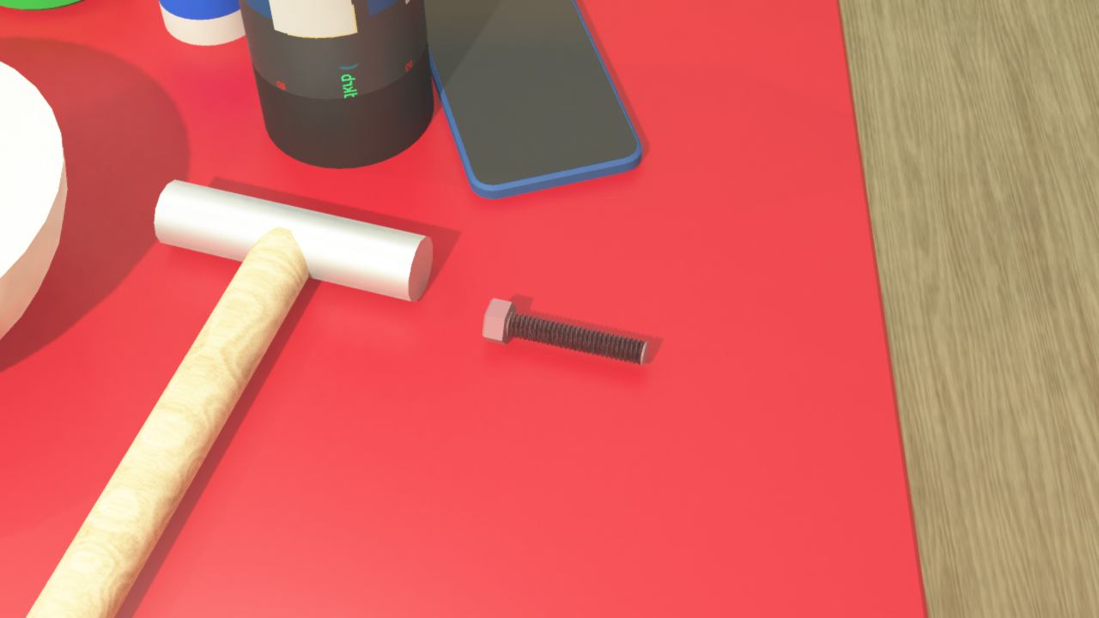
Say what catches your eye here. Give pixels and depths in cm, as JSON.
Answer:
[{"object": "bolt", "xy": [558, 334], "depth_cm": 61.0}]

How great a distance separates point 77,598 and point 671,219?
283mm

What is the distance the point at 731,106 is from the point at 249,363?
249 mm

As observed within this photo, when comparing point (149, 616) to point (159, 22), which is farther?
point (159, 22)

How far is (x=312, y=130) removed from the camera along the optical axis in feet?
2.21

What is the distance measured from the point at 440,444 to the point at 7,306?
0.535ft

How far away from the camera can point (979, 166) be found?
6.577ft

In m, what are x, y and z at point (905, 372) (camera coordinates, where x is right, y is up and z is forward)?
(0.400, -0.071, 1.790)

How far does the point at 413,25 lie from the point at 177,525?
0.745 feet

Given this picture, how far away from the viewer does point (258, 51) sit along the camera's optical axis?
656 millimetres

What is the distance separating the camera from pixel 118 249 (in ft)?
2.16

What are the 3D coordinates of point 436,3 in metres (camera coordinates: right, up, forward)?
(-0.053, 0.144, 0.749)

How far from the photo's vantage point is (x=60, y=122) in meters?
0.71

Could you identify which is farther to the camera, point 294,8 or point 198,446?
point 294,8

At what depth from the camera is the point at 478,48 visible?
0.73m

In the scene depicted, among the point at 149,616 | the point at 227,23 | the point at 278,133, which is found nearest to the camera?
the point at 149,616

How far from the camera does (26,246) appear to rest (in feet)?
1.86

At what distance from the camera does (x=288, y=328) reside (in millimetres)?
629
